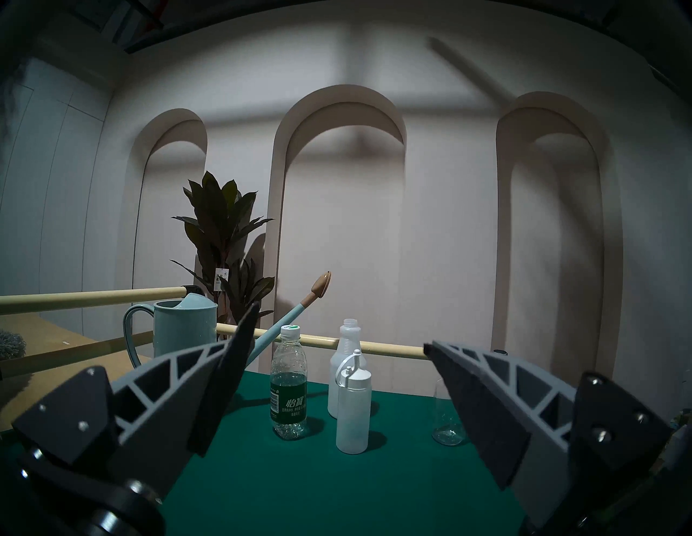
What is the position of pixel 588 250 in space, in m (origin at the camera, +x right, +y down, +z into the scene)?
(1.519, -0.107, 1.393)

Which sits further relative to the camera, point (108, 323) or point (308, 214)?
point (108, 323)

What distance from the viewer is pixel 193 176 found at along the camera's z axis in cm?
186.9

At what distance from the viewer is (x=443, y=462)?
0.36m

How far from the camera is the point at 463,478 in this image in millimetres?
323

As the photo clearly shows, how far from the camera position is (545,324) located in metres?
1.43

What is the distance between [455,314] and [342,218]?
88.0 centimetres

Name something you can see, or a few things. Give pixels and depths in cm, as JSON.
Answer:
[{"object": "shelf", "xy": [300, 486], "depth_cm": 30.8}]

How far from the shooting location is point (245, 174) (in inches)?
62.65

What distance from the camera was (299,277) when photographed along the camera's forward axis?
5.632 feet

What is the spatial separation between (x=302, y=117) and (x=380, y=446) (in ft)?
6.16

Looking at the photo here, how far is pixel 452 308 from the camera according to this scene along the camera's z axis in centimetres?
136.3

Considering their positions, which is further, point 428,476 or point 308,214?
point 308,214

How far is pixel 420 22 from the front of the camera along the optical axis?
56.79 inches

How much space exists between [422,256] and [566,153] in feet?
3.99

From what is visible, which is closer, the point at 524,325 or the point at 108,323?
the point at 524,325

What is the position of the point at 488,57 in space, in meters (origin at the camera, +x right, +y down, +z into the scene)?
(0.899, -1.293, 1.362)

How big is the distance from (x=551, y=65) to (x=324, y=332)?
7.405 feet
